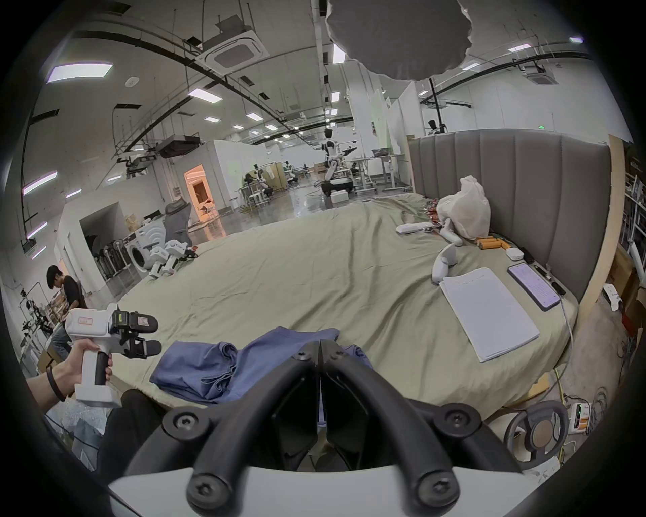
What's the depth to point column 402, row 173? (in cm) I'd estimate 367.0 centimeters.
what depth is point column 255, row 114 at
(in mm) Maybe 5591 millimeters.
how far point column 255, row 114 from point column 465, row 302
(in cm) Estimated: 817.5 centimeters.
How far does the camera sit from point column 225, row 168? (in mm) Looks like 5865 millimeters.
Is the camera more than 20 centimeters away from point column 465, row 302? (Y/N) Y
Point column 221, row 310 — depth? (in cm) It's 48.7 centimeters away.
